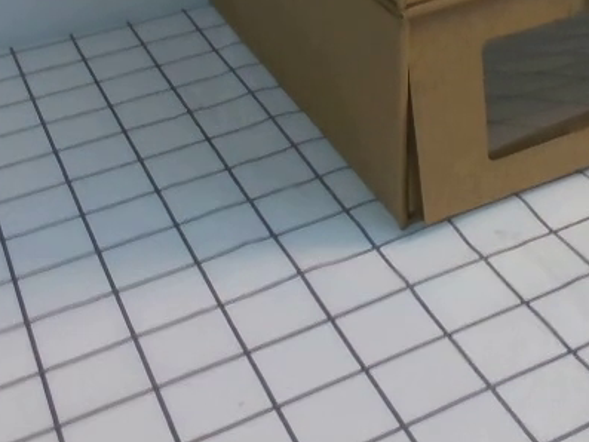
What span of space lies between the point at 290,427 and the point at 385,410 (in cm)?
4.4

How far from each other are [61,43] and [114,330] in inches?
12.72

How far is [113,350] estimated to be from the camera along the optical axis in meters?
0.46

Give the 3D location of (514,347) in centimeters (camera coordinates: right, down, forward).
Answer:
(10.7, 6.2, 43.7)

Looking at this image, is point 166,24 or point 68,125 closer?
point 68,125

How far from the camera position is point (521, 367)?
1.405 feet

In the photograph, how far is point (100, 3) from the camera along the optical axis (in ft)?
2.38

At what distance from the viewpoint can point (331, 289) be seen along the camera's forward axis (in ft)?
1.57

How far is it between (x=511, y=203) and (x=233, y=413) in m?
0.20

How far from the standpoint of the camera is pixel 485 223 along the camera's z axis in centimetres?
50.9

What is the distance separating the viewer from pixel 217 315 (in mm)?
476

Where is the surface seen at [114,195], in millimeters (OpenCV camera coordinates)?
(-109, -16, 563)

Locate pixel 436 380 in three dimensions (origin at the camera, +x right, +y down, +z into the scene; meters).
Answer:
(0.067, 0.076, 0.428)

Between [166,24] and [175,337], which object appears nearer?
[175,337]

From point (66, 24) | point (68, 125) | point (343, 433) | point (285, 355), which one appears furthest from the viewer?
point (66, 24)

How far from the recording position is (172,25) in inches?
28.54

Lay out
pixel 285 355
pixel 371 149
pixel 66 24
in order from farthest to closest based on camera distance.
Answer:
1. pixel 66 24
2. pixel 371 149
3. pixel 285 355

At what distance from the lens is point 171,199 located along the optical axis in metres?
0.55

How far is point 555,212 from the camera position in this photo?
0.51 metres

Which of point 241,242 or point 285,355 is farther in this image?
point 241,242

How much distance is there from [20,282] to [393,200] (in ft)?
0.69

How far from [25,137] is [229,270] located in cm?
20.5

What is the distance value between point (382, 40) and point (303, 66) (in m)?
0.13
